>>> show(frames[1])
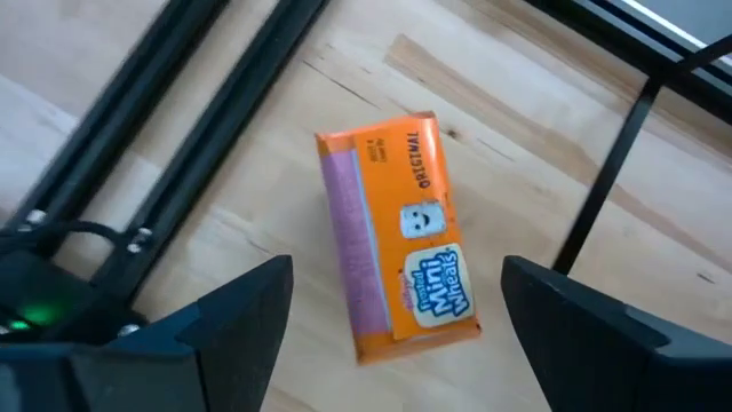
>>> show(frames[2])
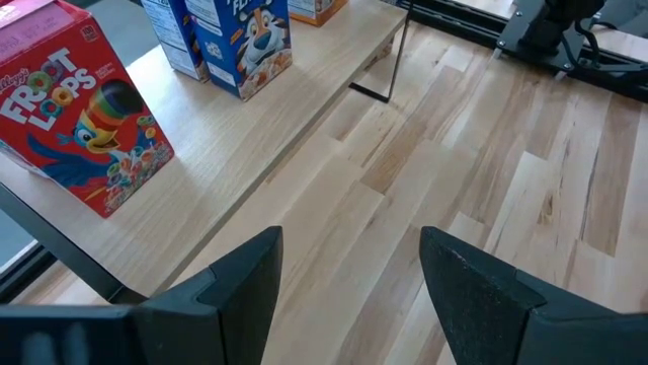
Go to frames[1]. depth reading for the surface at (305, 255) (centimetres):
23.4
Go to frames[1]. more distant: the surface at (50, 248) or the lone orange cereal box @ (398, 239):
surface at (50, 248)
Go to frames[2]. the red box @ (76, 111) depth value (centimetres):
18.6
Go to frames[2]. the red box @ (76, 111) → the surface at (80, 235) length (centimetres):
9.8
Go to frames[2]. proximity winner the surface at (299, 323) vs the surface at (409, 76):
surface at (299, 323)
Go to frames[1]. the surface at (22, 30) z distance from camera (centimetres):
22.5
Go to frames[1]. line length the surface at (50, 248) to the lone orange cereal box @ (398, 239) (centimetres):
21.1
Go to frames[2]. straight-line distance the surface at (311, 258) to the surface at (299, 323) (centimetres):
7.3
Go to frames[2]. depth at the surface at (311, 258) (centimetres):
38.0
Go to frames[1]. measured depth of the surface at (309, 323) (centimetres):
23.1
